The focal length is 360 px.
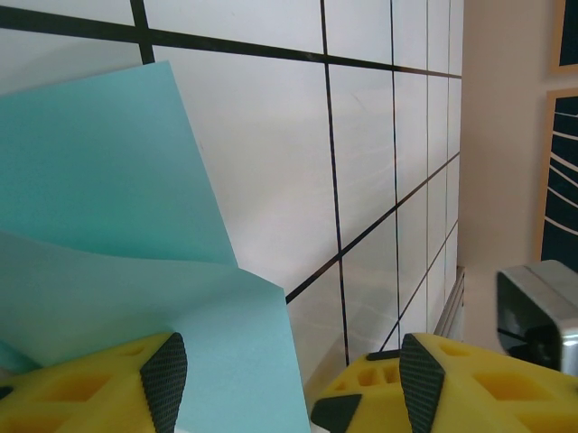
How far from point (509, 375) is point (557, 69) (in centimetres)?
56.2

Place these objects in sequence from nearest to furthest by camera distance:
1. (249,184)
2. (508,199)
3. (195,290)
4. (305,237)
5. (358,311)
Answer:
(195,290) → (249,184) → (305,237) → (358,311) → (508,199)

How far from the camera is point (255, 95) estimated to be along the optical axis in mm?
128

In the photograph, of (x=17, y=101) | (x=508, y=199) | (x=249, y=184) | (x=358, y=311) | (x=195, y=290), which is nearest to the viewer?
(x=17, y=101)

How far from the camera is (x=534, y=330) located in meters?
0.133

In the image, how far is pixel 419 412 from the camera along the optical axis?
0.266ft

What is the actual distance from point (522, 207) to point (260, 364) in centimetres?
57.2

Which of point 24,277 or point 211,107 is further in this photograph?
point 211,107

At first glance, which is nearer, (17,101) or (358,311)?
(17,101)

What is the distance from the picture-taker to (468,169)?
22.21 inches

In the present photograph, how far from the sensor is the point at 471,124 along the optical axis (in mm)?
540

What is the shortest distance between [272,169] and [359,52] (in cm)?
10.6

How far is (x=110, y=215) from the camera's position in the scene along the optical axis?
0.084 metres

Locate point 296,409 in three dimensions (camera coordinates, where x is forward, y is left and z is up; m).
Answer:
(0.132, -0.003, -0.071)

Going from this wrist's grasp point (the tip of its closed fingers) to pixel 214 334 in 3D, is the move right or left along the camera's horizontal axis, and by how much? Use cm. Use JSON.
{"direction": "left", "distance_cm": 2.2}

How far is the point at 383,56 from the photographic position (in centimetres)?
23.1

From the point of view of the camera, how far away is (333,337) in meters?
0.198

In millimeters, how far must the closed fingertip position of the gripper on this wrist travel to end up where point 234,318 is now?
19

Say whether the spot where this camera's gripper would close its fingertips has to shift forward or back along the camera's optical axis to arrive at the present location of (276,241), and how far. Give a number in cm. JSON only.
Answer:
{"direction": "forward", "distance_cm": 5.2}

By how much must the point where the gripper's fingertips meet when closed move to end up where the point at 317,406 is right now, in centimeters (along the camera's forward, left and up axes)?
(7.3, -1.3, -5.4)

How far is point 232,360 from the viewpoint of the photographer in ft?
0.347

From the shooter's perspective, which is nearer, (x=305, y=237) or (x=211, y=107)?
(x=211, y=107)

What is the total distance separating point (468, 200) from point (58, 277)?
0.612m

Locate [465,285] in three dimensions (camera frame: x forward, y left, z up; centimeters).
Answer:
(63.0, -31.6, -11.9)

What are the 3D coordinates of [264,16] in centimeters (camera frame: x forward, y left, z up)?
(12.9, 0.8, 7.3)

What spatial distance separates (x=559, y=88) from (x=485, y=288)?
0.327m

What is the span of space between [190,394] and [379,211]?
0.179 metres
